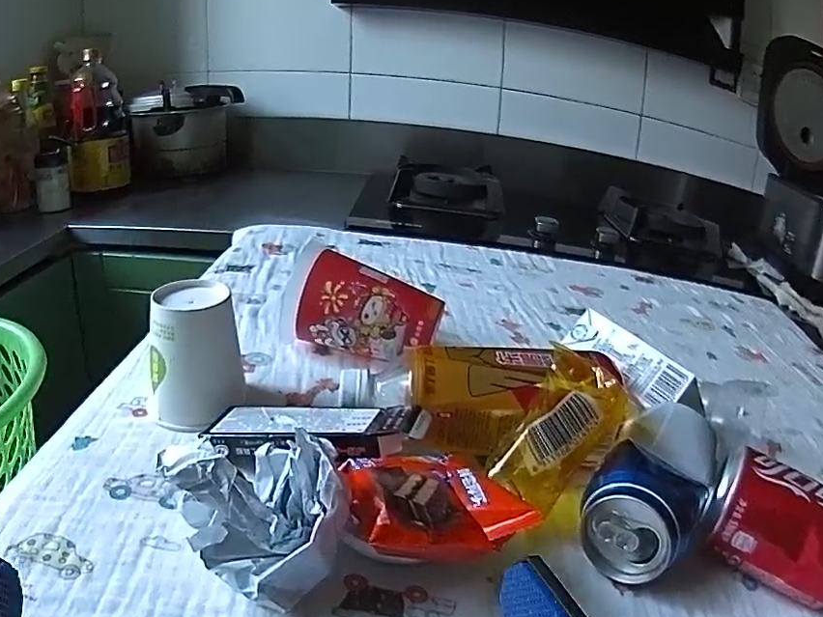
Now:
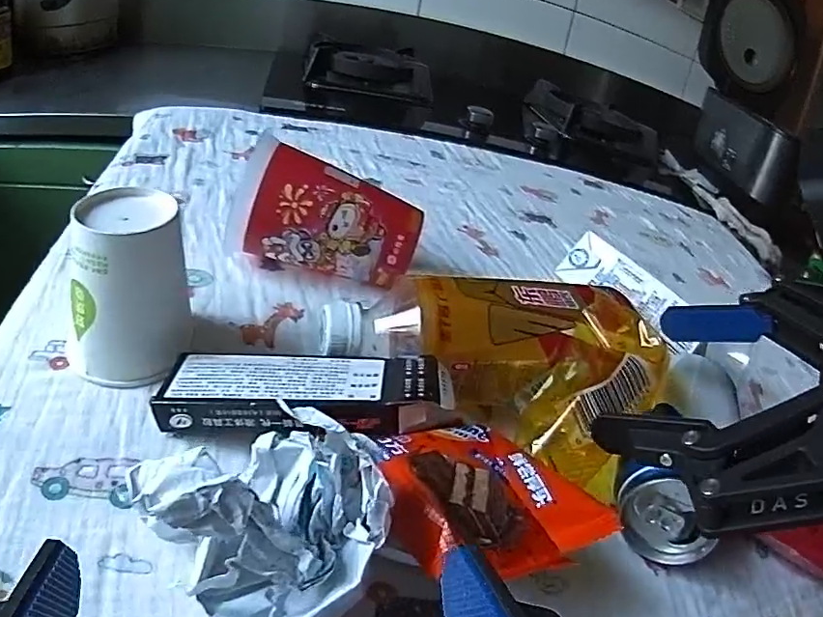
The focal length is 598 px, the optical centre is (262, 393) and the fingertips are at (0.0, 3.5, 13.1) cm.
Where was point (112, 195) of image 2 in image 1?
[186, 286]
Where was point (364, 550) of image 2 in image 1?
[319, 521]
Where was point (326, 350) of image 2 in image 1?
[339, 403]
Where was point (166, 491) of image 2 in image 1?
[178, 465]
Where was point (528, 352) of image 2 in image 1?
[505, 403]
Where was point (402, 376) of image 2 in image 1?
[387, 417]
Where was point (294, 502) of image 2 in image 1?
[276, 489]
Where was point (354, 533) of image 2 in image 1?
[314, 510]
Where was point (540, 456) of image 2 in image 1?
[498, 478]
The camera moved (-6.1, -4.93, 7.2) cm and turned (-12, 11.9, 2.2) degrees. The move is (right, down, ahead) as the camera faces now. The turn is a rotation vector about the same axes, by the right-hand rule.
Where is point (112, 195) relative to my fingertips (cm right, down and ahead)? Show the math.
Match in image 1: (186, 286)
Lens distortion: too large to triangulate
Depth ≈ 28.7 cm
Right of the camera ≈ -7.7 cm
Down from the camera ≈ -10.1 cm
From the fingertips = (right, down, depth) - fingertips = (-7.7, -10.1, 28.7) - (0.0, 3.5, 13.1) = (-7.7, -13.6, 15.6) cm
Would the fingertips close on that exact spot? no
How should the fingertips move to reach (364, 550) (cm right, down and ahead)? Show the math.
Match in image 1: (319, 521)
Lens distortion: small
With the camera's turn undone = (319, 521) rotated by (12, -11.9, -2.2) degrees = (196, 394)
Shift in x = 196 - 364 = -168 px
Pixels from centre = 196 - 262 = -66 px
Depth = (focal length * move right - pixels from centre * move ahead) / shift = (598 * (-6.1) - (-66) * 7.2) / (-168) = (-3647.8 - (-475.2)) / (-168) = -3172.6 / (-168) = 18.9 cm
Right of the camera ≈ 3.3 cm
Down from the camera ≈ 5.1 cm
From the fingertips = (right, down, depth) - fingertips = (3.3, 5.1, 18.9) - (0.0, 3.5, 13.1) = (3.3, 1.6, 5.8) cm
Would the fingertips close on that exact spot? no
